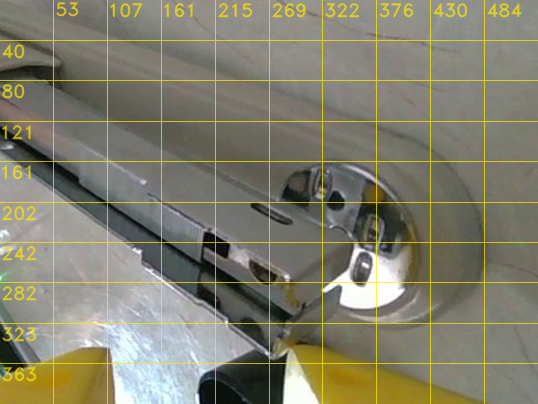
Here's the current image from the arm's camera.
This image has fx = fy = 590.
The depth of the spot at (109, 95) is fourteen centimetres.
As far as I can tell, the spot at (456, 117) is ten centimetres from the camera.
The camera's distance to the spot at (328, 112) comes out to eleven centimetres.
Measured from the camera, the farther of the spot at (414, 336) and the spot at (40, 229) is the spot at (40, 229).
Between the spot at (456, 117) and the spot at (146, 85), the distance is seven centimetres.
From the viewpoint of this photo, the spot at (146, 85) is thirteen centimetres away.
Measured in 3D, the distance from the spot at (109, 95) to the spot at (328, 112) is five centimetres.
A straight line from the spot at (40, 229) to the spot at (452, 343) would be nineteen centimetres long.
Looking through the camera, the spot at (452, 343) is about twelve centimetres away.
